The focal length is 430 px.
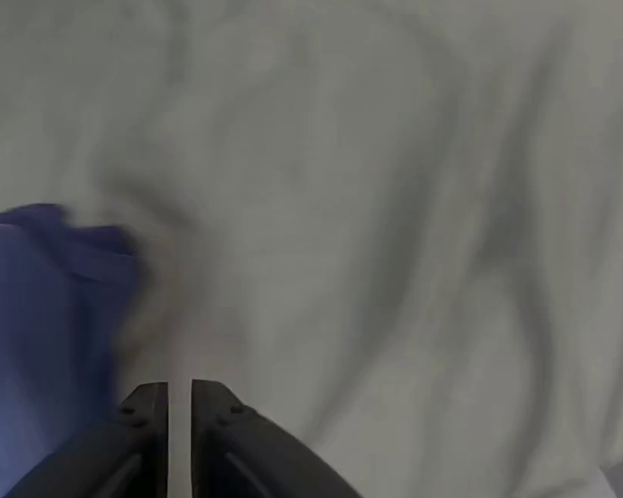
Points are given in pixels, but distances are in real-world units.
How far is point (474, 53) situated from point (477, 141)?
76mm

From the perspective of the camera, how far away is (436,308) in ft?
0.68

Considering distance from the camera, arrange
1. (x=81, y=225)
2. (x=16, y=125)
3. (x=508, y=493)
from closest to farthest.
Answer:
(x=508, y=493), (x=81, y=225), (x=16, y=125)

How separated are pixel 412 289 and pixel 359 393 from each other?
0.179 feet

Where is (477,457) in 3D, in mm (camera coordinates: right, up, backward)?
(82, -94, -183)

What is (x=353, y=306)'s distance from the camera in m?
0.21

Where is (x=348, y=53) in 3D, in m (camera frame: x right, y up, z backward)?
(0.030, 0.126, -0.269)

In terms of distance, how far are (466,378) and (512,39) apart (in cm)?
23.5

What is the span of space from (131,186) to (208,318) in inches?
3.62

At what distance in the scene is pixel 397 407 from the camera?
7.55 inches

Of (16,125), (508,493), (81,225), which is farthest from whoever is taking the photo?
(16,125)

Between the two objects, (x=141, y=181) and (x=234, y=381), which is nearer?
(x=234, y=381)

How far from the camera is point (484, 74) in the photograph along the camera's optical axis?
0.26 meters

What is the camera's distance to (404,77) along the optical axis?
26.2 cm

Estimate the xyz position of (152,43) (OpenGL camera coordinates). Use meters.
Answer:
(-0.110, 0.152, -0.277)

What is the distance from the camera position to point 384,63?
266 mm

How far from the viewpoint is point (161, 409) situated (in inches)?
3.62

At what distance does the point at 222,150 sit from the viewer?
23.9 cm

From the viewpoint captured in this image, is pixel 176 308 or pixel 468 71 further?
pixel 468 71

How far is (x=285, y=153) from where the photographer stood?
23.9 centimetres

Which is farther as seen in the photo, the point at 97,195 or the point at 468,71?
the point at 468,71

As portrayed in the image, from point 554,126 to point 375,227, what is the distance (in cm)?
14.2

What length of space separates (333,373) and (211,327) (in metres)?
0.06
